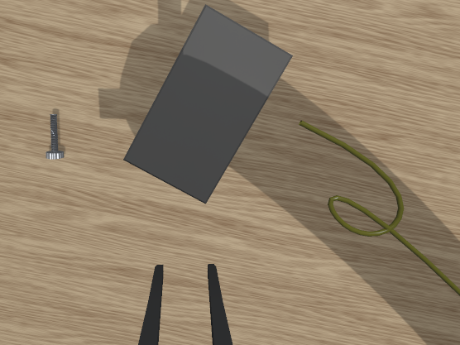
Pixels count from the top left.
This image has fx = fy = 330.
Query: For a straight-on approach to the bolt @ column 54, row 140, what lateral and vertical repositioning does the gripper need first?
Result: Left 93 millimeters and up 8 millimeters.
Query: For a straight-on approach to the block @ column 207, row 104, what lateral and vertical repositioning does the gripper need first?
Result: Right 12 millimeters and up 49 millimeters.
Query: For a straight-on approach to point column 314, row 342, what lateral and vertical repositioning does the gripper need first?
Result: Right 103 millimeters and down 153 millimeters.
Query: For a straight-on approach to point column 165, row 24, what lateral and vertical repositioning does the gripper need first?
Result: Left 13 millimeters and up 82 millimeters.
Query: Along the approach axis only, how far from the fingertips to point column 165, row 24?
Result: Around 140 millimeters.
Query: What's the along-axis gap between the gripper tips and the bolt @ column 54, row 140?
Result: Around 111 millimeters.
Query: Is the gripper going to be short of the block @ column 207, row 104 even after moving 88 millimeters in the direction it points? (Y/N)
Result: N.
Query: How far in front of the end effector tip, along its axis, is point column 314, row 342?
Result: Around 61 millimeters.
